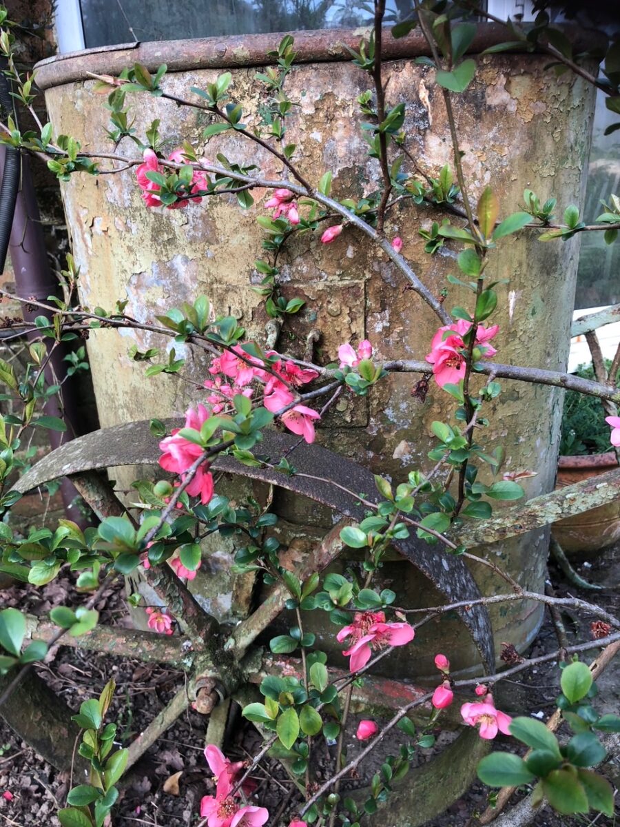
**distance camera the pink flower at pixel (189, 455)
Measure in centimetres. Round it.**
About 53 cm.

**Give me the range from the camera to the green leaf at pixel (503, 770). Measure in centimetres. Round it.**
The green leaf at pixel (503, 770) sits about 44 cm away.

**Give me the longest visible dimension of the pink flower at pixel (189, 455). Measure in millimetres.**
About 62 mm, I think.

